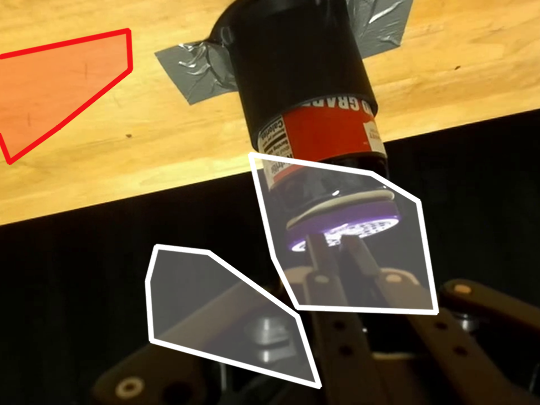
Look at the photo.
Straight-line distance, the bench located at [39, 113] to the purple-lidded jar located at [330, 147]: eight inches.
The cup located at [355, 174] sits eight inches from the camera.
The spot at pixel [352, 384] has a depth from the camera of three inches.
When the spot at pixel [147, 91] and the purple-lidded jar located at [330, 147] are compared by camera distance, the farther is the spot at pixel [147, 91].
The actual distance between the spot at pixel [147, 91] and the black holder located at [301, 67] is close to five inches.
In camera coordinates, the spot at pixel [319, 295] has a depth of five inches.
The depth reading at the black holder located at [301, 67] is nine inches.
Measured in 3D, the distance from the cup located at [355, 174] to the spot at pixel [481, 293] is four inches.
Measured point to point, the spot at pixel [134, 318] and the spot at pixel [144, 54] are twenty-four inches apart.
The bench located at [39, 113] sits eleven inches from the camera.
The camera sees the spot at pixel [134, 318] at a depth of twenty-nine inches.
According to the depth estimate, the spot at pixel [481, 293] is five inches from the camera.
